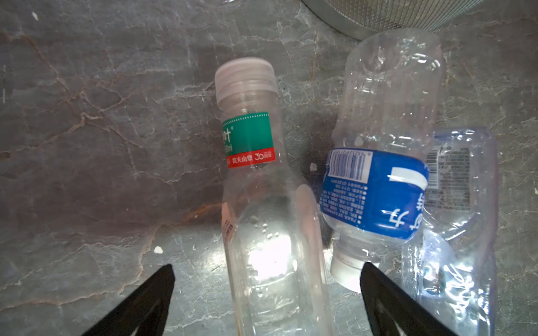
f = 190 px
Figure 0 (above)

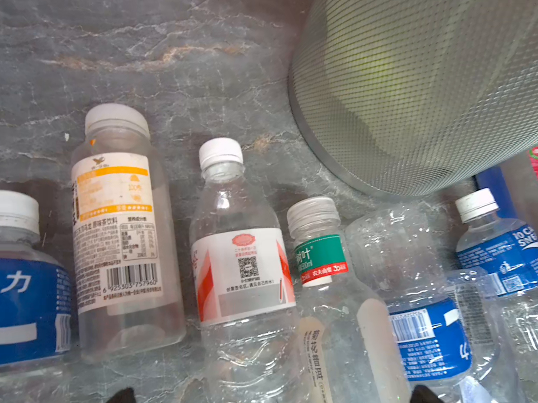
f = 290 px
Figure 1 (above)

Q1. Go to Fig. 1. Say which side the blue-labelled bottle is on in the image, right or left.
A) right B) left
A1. A

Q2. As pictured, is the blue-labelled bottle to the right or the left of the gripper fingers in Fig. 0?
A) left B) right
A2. B

